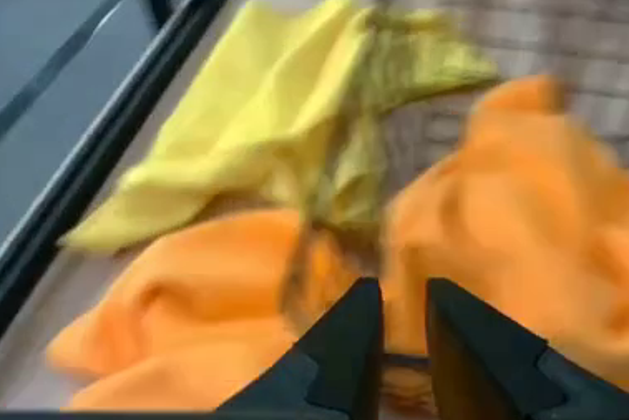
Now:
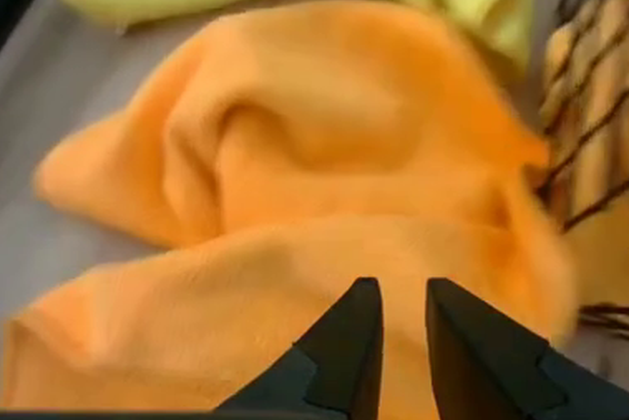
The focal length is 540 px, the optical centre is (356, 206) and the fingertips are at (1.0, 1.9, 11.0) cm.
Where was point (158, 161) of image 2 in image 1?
[114, 332]
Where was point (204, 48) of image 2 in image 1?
[145, 258]
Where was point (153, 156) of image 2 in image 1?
[110, 329]
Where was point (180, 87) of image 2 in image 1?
[127, 284]
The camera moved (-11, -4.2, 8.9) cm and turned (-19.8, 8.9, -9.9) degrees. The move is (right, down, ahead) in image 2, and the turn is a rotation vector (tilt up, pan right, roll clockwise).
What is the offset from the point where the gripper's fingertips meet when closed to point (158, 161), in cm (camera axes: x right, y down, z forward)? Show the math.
Match in image 1: (114, 332)
Lens distortion: small
With the camera's turn undone = (114, 332) rotated by (19.8, -8.9, 9.9) degrees = (3, 91)
Parallax in x = 3 - 158 = -155 px
Pixels from centre = 3 - 356 = -353 px
Depth = (focal length · move right - pixels from centre · move ahead) / parallax = (540 · (-11) - (-353) · 8.9) / (-155) = (-5940 - (-3141.7)) / (-155) = -2798.3 / (-155) = 18.1 cm
Right of the camera = (x - centre x) · depth / focal length = (158 - 356) · 18.1 / 540 = -6.6 cm
Down from the camera = (y - centre y) · depth / focal length = (161 - 206) · 18.1 / 540 = -1.5 cm
Offset = (right, down, depth) - fingertips = (-6.6, -1.5, 18.1) - (1.0, 1.9, 11.0) = (-7.6, -3.4, 7.1) cm
Between the fingers? no
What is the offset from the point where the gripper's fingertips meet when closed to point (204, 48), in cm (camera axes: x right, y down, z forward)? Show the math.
Match in image 1: (145, 258)
Lens distortion: small
With the camera's turn undone = (145, 258) rotated by (19.8, -8.9, 9.9) degrees = (40, 15)
Parallax in x = 40 - 204 = -164 px
Pixels from centre = 40 - 356 = -316 px
Depth = (focal length · move right - pixels from centre · move ahead) / parallax = (540 · (-11) - (-316) · 8.9) / (-164) = (-5940 - (-2812.4)) / (-164) = -3127.6 / (-164) = 19.1 cm
Right of the camera = (x - centre x) · depth / focal length = (204 - 356) · 19.1 / 540 = -5.4 cm
Down from the camera = (y - centre y) · depth / focal length = (48 - 206) · 19.1 / 540 = -5.6 cm
Offset = (right, down, depth) - fingertips = (-5.4, -5.6, 19.1) - (1.0, 1.9, 11.0) = (-6.4, -7.5, 8.1) cm
Between the fingers? no
